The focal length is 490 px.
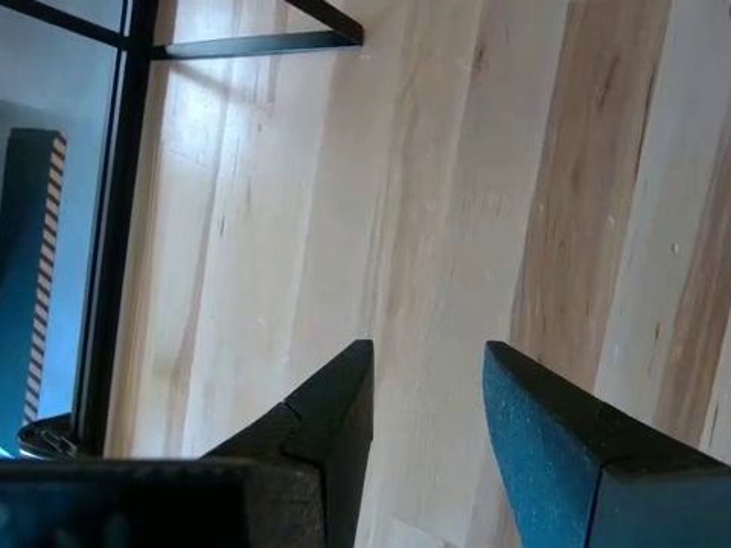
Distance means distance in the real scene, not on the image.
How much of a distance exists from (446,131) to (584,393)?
0.679 ft

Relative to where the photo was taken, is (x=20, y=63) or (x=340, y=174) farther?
(x=20, y=63)

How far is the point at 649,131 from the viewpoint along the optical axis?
208 millimetres

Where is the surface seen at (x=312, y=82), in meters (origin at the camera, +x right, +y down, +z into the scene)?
(-0.032, -0.120, 0.311)

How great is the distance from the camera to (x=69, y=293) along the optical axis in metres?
2.075

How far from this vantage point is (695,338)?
0.647 feet

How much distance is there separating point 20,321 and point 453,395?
259.3 centimetres

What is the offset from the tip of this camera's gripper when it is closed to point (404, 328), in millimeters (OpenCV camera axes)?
(6, 10, 163)

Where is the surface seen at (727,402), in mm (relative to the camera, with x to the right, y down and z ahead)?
(147, 52, 191)

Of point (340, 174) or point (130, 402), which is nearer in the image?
point (340, 174)

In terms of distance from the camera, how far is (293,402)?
0.075 metres

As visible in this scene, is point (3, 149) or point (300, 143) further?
point (3, 149)

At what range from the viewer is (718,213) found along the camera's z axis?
194 millimetres

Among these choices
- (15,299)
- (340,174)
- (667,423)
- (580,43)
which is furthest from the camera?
(15,299)

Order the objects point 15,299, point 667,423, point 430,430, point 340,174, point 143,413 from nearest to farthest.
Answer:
1. point 667,423
2. point 430,430
3. point 340,174
4. point 143,413
5. point 15,299

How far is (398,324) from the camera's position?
10.81 inches

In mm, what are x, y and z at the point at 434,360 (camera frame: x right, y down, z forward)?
(37, 46, 262)

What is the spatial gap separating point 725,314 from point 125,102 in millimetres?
421

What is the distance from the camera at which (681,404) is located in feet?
0.653

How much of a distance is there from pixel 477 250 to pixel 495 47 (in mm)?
103

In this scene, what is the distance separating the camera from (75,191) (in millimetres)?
2076

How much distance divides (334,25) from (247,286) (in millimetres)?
172

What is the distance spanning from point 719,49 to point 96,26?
0.389 meters

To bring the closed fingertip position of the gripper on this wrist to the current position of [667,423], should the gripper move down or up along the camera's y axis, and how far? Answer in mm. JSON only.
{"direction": "down", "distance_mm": 44}

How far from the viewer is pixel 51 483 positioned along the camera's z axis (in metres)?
0.036

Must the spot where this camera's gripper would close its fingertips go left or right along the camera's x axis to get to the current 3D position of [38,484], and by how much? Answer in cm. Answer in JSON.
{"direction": "left", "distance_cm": 3.9}

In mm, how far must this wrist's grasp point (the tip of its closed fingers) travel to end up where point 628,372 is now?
145
